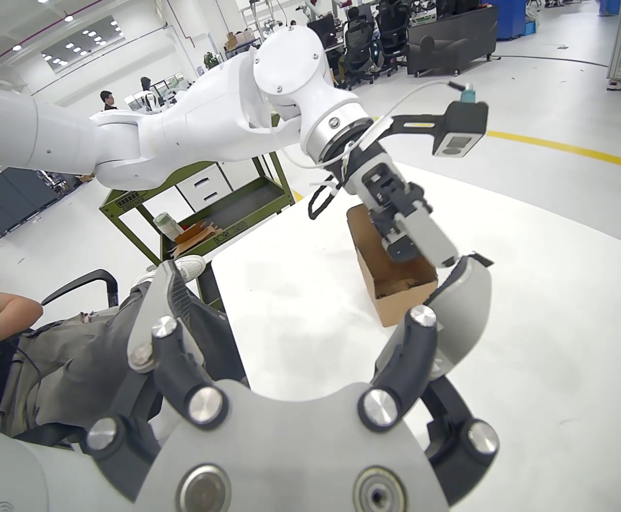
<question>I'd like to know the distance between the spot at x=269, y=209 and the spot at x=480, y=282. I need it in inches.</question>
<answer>39.0 in or so.</answer>
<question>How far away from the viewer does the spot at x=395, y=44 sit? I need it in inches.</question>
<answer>Estimated at 122.7 in.</answer>
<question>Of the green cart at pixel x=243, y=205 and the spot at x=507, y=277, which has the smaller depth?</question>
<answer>The spot at x=507, y=277 is the nearer one.</answer>
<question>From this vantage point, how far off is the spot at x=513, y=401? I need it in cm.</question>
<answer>It's about 23.9 cm away.</answer>
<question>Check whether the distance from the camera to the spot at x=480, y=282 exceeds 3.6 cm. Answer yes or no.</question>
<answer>Yes.</answer>
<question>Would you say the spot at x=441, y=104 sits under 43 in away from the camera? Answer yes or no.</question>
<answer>No.</answer>
